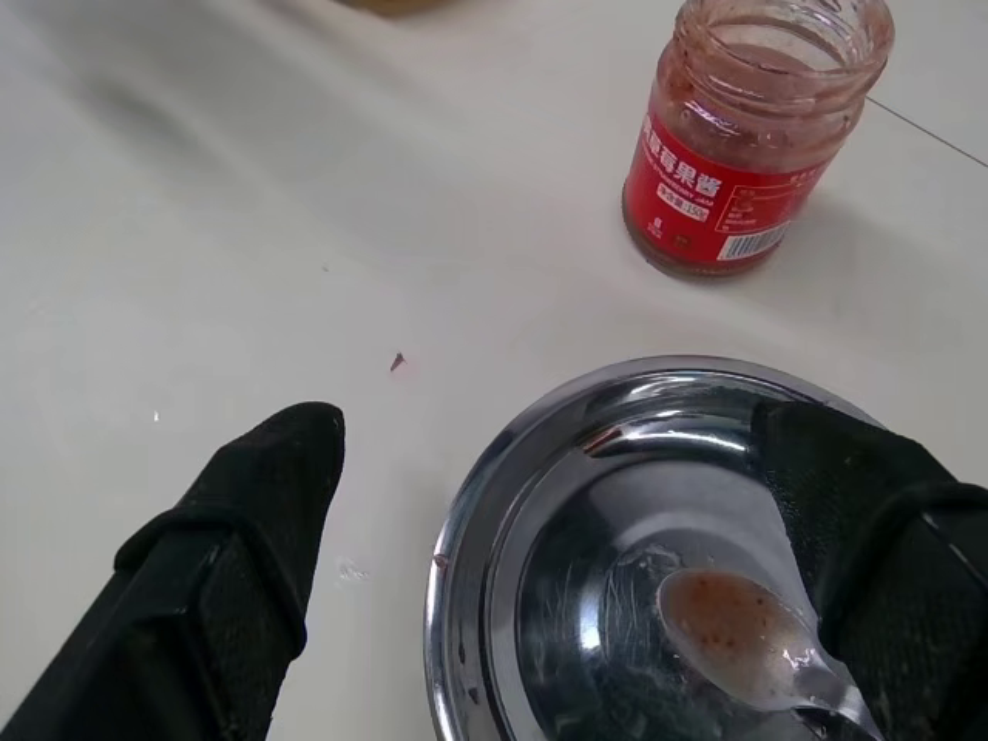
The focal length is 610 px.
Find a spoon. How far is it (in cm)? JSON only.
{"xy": [740, 625], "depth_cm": 16.0}
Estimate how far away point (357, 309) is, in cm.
20.7
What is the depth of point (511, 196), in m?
0.23
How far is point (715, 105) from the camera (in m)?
0.17
